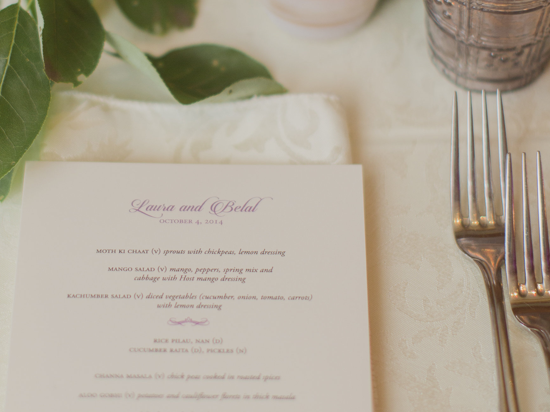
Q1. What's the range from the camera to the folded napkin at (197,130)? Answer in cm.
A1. 50.8 centimetres

